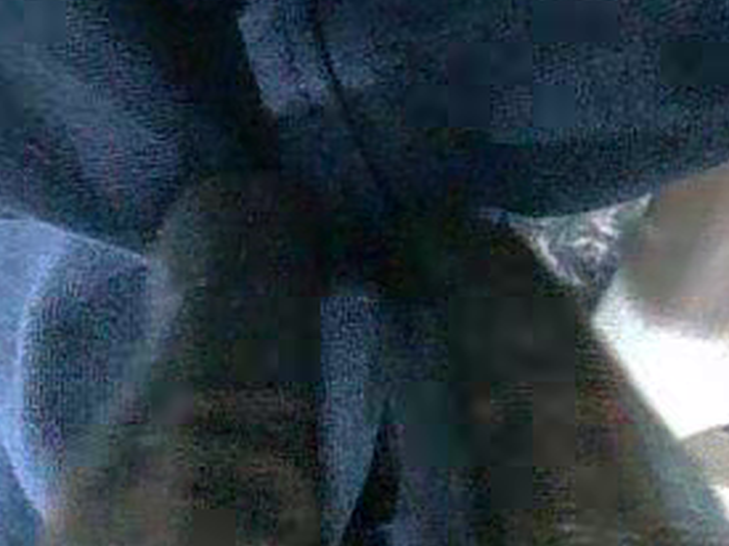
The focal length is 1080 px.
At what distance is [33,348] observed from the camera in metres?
0.112

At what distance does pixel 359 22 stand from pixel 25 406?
5.6 centimetres

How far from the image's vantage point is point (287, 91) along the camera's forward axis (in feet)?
0.320

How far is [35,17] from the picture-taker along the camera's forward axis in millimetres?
95

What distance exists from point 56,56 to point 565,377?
0.056 meters

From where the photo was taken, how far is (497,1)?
3.50 inches

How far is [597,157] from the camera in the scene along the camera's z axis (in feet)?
0.305

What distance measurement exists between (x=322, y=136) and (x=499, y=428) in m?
0.042

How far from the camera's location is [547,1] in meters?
0.087

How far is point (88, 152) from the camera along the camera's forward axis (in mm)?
97

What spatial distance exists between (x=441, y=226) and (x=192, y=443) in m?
0.034

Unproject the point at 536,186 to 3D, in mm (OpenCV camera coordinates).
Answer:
(15, -8, 96)

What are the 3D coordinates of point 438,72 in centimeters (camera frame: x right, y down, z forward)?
(0.7, -1.8, 9.4)

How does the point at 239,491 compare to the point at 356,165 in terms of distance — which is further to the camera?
the point at 356,165

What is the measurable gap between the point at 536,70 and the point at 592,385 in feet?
0.110

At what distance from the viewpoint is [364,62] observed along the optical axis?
96 millimetres

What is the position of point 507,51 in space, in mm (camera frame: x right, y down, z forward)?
(12, -19, 91)

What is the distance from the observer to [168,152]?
3.81 inches

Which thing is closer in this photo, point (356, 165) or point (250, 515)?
point (250, 515)
